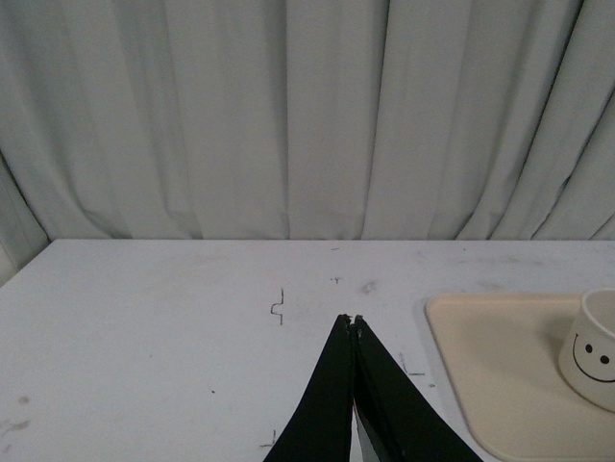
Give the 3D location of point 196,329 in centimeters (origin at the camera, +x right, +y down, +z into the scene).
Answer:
(-13.4, 11.3, 46.5)

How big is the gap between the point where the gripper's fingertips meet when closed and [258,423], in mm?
302

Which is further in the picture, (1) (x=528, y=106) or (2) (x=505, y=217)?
(2) (x=505, y=217)

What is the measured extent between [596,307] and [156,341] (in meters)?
0.480

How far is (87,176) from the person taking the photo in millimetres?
560

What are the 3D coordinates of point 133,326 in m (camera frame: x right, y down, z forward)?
(-0.214, 0.111, 0.470)

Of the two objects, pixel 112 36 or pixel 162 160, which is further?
pixel 162 160

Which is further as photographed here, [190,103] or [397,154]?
[397,154]

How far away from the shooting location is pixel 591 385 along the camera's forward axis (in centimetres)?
36.3

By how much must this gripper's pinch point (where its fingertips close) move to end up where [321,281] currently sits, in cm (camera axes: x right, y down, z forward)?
(1.1, 4.2, 44.2)

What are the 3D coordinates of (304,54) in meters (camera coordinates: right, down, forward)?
(-0.004, -0.216, 0.452)

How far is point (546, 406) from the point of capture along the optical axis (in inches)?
14.54

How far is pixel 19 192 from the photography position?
22.57 inches

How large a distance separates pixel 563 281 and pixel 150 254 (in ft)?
2.031

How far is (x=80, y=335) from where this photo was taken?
0.458m

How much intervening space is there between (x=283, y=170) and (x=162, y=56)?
0.208 m

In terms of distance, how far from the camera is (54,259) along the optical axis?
0.599 meters

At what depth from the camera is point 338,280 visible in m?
0.546

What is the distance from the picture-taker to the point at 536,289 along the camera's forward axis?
1.736 ft

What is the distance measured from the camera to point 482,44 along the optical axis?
18.39 inches

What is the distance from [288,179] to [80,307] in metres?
0.327

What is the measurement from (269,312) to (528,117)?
0.432m

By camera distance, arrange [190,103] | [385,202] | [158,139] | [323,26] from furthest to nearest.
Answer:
[385,202] > [158,139] > [190,103] > [323,26]

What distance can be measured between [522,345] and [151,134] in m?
0.533

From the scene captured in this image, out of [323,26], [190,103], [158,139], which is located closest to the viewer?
[323,26]

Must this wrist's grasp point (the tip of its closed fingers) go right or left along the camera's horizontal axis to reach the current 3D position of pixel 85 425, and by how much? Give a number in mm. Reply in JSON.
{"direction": "left", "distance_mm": 216}

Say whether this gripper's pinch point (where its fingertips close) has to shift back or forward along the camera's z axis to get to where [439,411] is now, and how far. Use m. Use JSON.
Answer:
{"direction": "forward", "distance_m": 0.263}
